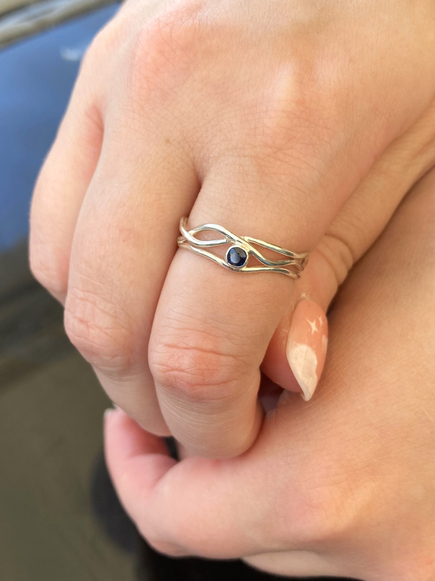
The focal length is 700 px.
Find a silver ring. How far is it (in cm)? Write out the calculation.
Position in the image: (240, 251)
Opposite edges: (179, 236), (304, 267)
Size in the image = √((304 - 179)² + (267 - 236)²) = 129 px
Real size ≈ 1.9 cm
Depth = focal length · real size / size in the image = 700 · 1.9 / 129 = 10.3 cm
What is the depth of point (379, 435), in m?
0.122
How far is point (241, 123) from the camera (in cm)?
10.8
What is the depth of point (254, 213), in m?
0.105
